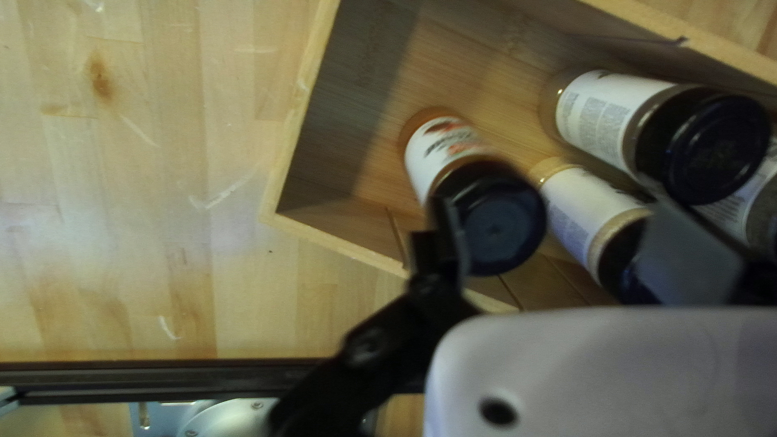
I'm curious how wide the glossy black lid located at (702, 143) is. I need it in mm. It's about 44 millimetres across.
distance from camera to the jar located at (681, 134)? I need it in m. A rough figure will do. The camera is 0.16 metres from the jar located at (681, 134).
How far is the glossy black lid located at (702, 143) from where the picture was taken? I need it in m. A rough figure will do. The glossy black lid located at (702, 143) sits about 0.16 metres away.
